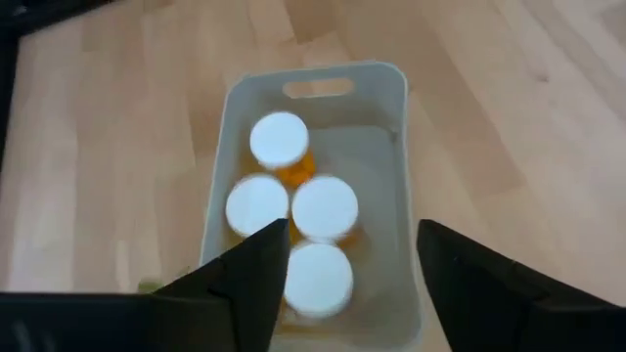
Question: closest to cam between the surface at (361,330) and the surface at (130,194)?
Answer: The surface at (361,330).

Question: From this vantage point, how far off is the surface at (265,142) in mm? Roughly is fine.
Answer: ~228 mm.

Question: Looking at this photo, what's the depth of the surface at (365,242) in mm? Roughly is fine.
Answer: ~247 mm.

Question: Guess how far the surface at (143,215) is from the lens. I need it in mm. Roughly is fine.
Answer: ~291 mm.

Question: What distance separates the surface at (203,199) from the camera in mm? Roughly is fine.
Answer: ~286 mm.

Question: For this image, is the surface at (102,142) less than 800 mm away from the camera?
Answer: Yes.

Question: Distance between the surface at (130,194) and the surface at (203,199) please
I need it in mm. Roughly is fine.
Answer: ~80 mm.

